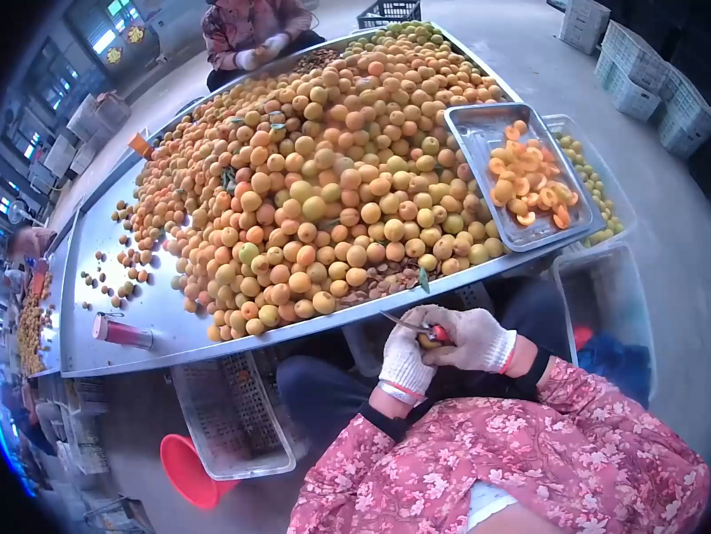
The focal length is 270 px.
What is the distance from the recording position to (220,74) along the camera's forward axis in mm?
906

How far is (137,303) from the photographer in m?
0.68

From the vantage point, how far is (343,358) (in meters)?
0.62

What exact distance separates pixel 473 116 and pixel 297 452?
985 millimetres

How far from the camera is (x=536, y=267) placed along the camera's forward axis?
0.86 metres

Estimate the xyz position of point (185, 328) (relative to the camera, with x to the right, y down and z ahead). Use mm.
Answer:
(-462, 168, 623)

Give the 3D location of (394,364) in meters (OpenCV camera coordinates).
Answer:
(0.048, 0.126, 0.335)

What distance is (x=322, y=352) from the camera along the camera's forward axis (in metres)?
0.61

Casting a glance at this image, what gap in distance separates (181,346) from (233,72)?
109.0 centimetres

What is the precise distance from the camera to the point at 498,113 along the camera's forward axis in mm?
513

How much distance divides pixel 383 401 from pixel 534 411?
0.19 metres

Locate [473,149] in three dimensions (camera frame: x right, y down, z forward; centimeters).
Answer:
(24.9, -25.1, 50.8)

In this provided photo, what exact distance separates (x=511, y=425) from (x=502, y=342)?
4.62 inches

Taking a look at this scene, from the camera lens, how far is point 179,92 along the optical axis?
198.6 cm

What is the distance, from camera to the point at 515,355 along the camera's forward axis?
0.983ft

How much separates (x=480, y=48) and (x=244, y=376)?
2.29m

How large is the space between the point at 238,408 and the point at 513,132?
127.8 centimetres

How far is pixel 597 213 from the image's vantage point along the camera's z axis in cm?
42.7
